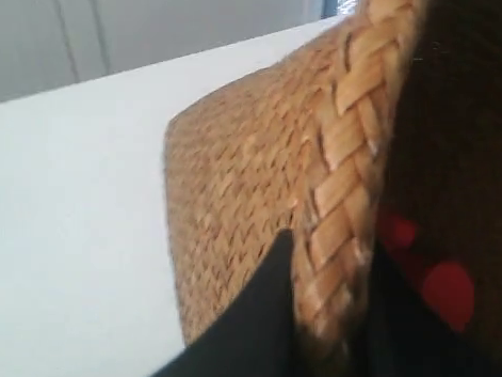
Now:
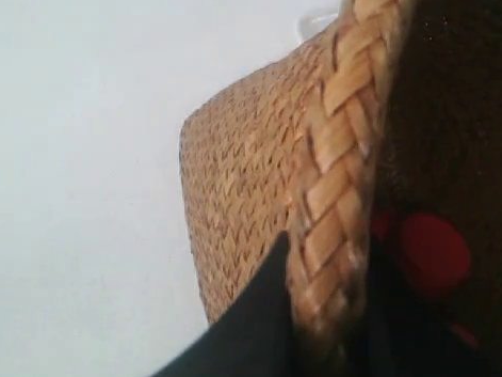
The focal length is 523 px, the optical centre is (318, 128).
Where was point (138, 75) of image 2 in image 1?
[153, 197]
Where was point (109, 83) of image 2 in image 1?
[128, 208]
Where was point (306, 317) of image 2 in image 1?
moved
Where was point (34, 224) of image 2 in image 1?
[64, 351]
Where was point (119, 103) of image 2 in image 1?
[138, 225]
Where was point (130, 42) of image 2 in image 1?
[146, 168]
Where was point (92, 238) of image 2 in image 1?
[117, 359]
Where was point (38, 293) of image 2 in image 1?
out of view
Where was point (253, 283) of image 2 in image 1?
on the gripper
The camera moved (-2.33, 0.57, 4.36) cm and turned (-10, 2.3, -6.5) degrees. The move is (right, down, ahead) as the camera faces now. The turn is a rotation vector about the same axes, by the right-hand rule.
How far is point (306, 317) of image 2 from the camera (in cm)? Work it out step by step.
Match in image 1: it moved, so can't triangulate
Depth by eye ~ 8.1 cm
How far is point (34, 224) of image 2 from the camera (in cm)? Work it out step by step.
Match in image 1: (64, 351)
Lens distortion: small
Without the rotation = (64, 351) rotated by (10, -2.3, 6.5) degrees = (34, 224)
Shift in x = 34 - 34 = 0 px, too small to triangulate
Depth by eye ~ 40.5 cm
